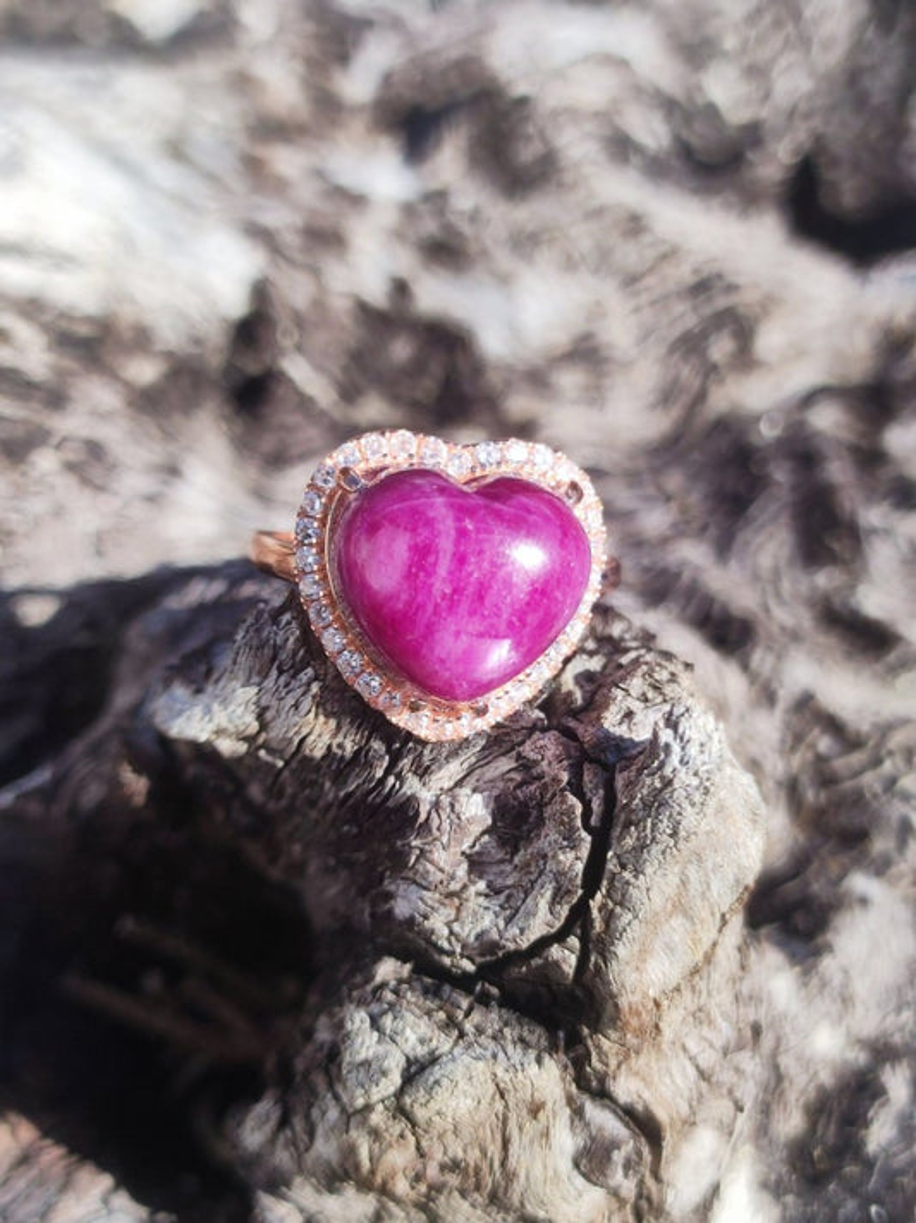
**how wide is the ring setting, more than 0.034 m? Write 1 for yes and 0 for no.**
0

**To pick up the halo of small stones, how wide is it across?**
0.015 m.

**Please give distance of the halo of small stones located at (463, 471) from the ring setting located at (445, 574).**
0.008 m.

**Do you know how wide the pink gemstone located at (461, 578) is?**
0.012 m.

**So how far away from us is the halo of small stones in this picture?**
0.073 m.

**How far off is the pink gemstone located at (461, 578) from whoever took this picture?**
0.068 m.

